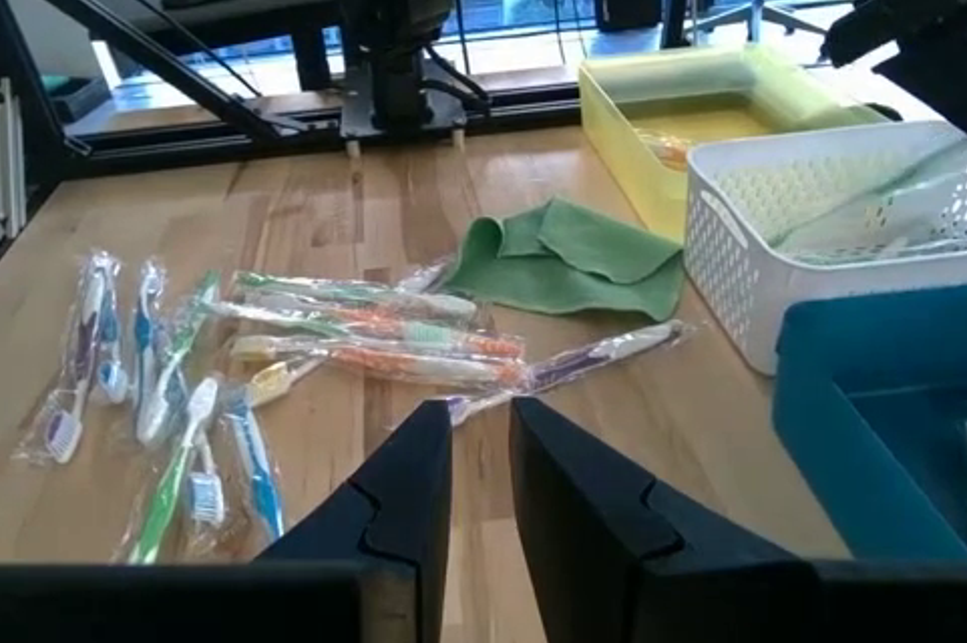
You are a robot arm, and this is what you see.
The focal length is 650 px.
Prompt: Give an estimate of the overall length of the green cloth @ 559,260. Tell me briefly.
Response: Roughly 15.4 centimetres.

